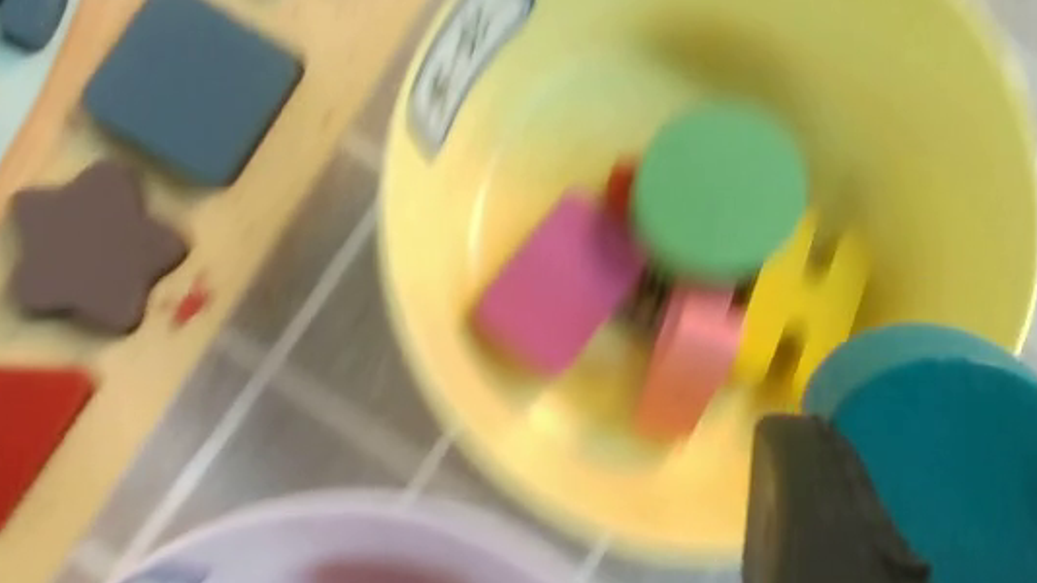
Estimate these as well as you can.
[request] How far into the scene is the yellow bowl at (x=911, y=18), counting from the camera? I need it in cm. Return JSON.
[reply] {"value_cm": 24.0}
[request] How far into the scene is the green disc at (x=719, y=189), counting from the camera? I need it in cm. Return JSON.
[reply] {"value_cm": 23.9}
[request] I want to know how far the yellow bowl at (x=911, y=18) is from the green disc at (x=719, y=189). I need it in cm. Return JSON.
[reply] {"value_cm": 5.2}
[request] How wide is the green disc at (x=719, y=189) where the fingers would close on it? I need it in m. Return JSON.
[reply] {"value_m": 0.039}
